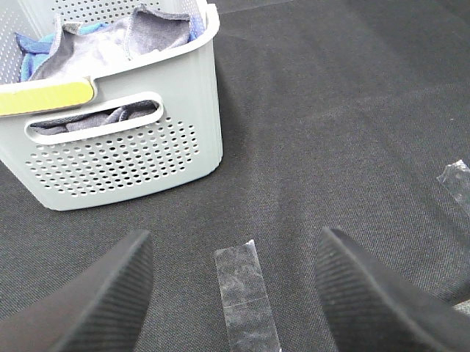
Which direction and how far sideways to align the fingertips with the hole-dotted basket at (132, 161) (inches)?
It comes to 4.1 inches to the left.

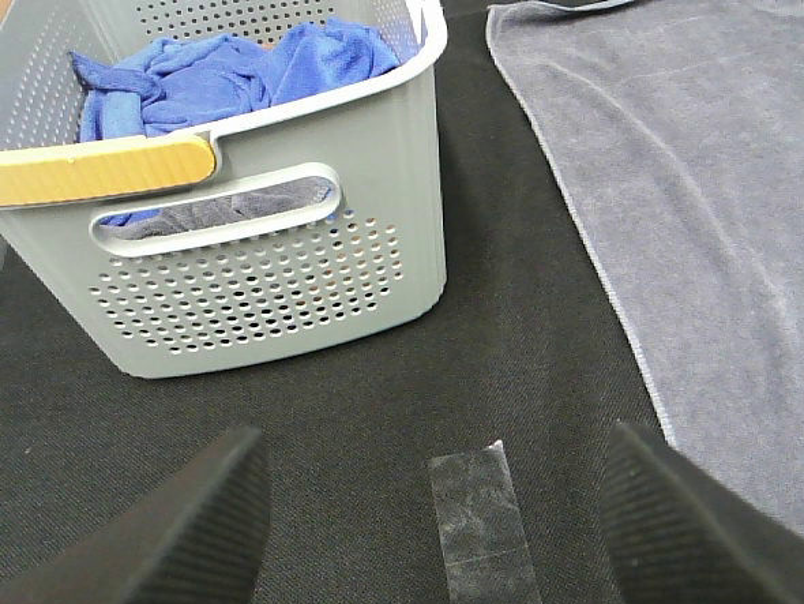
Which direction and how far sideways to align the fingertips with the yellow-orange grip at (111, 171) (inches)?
It comes to 5.4 inches to the left.

